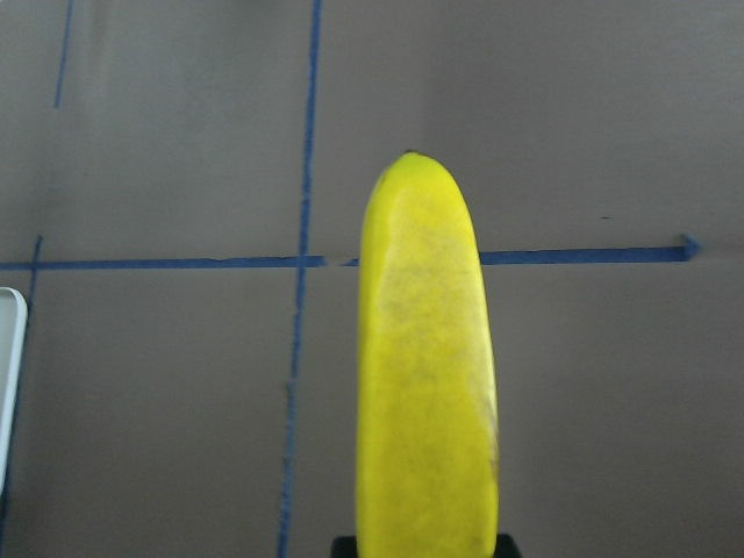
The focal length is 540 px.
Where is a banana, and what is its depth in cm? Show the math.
Pixel: (427, 427)
Edge pixels: (358, 355), (492, 355)
Size in pixels = 492 − 358 = 134 px
Real size ≈ 3.1 cm
Distance = focal length × real size ÷ size in pixels = 540 × 3.1 ÷ 134 = 12.5 cm
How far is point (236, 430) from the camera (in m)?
0.493
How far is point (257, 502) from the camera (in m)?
0.472
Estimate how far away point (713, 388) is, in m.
0.335
